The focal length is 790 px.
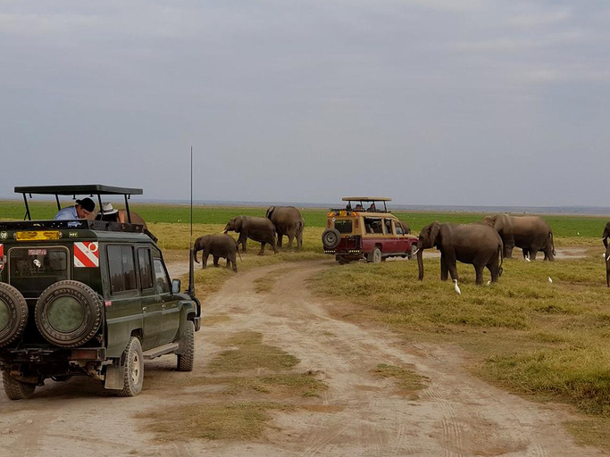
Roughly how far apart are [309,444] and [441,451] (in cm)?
140

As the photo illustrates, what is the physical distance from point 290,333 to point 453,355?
400 cm

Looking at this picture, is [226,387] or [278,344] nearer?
[226,387]

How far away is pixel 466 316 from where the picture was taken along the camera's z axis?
18350 mm

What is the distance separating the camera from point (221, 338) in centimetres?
1643

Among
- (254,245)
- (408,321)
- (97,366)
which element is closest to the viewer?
(97,366)

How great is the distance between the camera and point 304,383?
11625 mm

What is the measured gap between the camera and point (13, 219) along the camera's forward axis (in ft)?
254

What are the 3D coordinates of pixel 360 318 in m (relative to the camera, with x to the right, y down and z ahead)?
(1.39, 2.25, 19.71)

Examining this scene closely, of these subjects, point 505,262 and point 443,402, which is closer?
point 443,402

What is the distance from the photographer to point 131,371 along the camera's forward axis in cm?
1049

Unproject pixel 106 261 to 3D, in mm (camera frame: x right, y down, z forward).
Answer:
(-2531, 416, 10043)

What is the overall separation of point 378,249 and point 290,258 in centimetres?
508

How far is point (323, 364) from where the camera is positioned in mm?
13430

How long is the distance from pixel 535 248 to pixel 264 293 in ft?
54.4

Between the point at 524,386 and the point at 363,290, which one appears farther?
the point at 363,290

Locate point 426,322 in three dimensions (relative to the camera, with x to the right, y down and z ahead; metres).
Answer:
(2.81, 2.18, 18.22)

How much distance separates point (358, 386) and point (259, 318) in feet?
26.9

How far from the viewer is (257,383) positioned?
11.5m

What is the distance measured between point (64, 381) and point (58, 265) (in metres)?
2.73

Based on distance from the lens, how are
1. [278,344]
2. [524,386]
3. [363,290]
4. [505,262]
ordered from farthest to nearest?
1. [505,262]
2. [363,290]
3. [278,344]
4. [524,386]

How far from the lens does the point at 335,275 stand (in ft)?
87.6

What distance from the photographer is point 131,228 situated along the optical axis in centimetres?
1125
